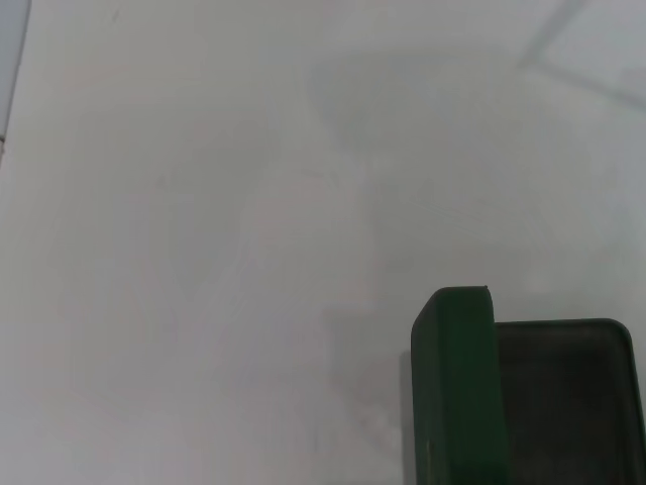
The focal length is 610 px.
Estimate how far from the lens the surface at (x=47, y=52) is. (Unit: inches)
About 16 inches.

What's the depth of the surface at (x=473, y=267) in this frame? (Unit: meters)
Looks like 0.28 meters.

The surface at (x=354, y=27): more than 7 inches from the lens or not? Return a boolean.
true

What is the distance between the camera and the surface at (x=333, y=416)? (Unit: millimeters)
The depth is 285 millimeters.

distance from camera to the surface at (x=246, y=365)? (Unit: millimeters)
307 millimeters.

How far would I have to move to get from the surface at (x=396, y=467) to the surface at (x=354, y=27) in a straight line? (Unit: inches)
Straight line: 9 inches.

